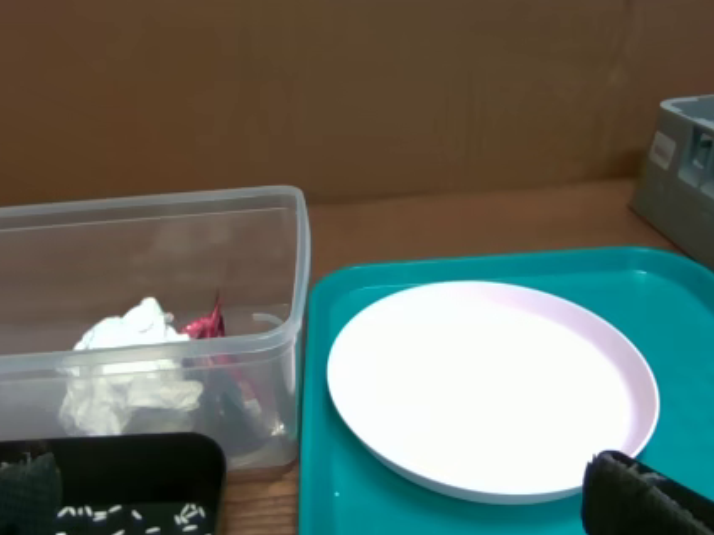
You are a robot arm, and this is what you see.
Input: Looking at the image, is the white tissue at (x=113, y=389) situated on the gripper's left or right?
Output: left
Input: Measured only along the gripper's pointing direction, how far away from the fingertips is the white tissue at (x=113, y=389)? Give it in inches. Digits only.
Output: 5.2
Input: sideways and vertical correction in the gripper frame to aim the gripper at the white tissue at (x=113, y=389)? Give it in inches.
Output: left 3.8; down 3.3
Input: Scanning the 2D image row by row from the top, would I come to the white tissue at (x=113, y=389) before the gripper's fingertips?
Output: yes
